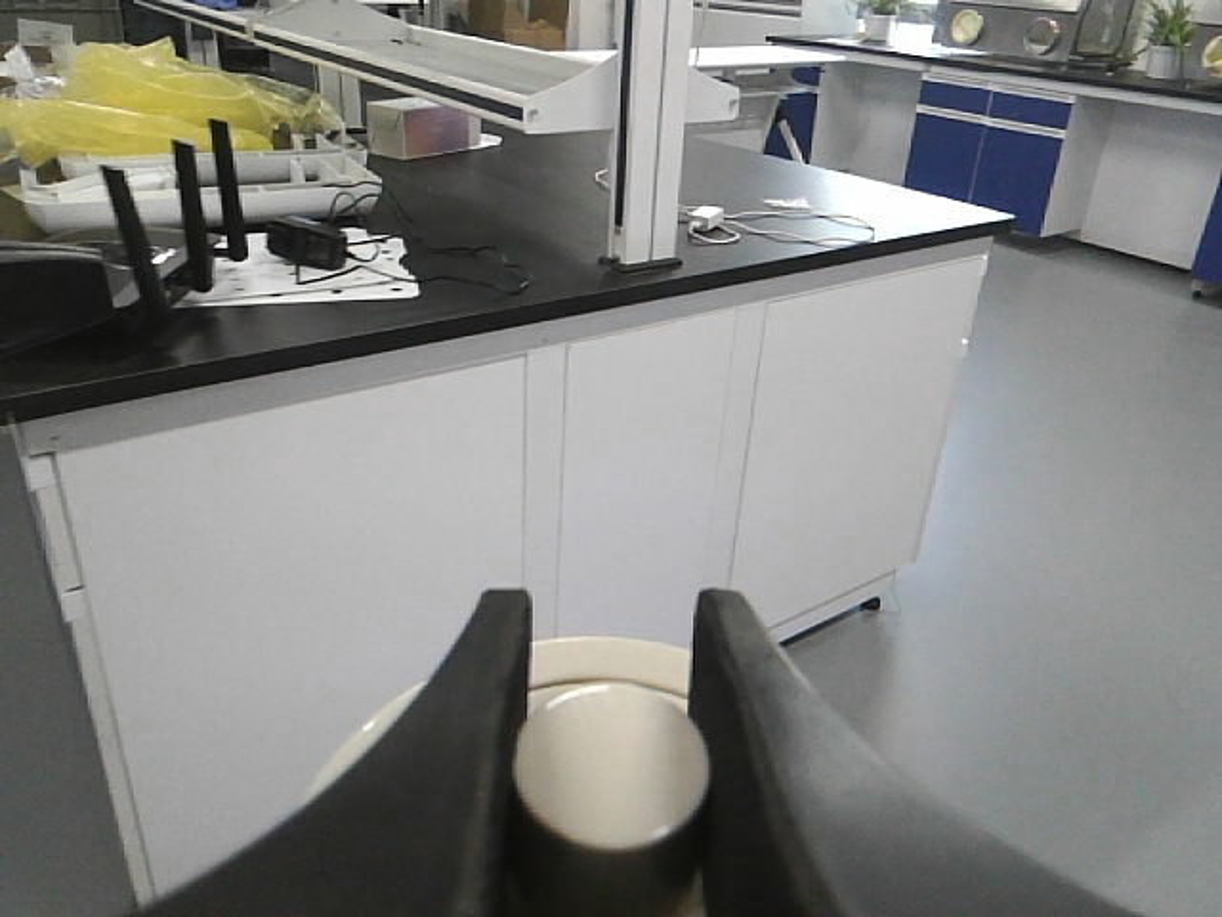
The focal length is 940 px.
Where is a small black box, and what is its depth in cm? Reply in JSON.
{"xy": [306, 241], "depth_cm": 113.2}
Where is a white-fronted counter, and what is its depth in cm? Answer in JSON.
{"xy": [571, 438], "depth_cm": 123.1}
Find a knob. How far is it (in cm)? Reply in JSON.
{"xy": [611, 774], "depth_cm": 9.3}
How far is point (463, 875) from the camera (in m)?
0.068
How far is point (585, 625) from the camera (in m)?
1.400
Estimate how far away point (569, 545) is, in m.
1.309
